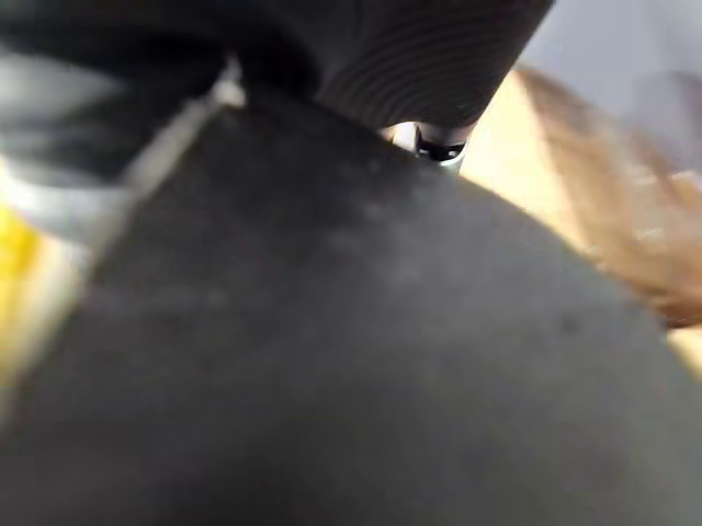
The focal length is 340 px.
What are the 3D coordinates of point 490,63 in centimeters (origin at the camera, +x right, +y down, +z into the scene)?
(2.9, -4.0, 6.4)

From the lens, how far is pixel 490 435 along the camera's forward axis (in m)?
0.028

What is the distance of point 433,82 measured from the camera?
0.218 ft

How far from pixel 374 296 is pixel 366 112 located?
0.170 ft

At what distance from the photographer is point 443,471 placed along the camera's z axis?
26 mm

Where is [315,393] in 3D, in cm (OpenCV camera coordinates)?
(-0.1, 0.9, 2.7)

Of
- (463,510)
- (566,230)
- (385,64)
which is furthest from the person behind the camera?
(566,230)

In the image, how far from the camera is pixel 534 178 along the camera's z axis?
0.119 metres

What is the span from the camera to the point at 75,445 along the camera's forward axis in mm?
24

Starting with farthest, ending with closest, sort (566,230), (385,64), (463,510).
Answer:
1. (566,230)
2. (385,64)
3. (463,510)

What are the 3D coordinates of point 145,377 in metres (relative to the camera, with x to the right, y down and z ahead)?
(-0.014, 0.007, 0.026)

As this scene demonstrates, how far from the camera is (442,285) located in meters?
0.038

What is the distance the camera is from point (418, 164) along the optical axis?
56 mm

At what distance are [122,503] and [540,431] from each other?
39 mm

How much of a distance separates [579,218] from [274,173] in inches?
4.43

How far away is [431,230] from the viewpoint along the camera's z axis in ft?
0.137

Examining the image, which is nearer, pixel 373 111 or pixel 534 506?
pixel 534 506

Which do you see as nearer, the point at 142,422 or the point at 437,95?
the point at 142,422

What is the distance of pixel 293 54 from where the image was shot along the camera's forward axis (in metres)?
0.039

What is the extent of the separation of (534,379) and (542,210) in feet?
0.340

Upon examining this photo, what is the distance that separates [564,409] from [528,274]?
18 mm

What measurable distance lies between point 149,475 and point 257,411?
0.51 inches
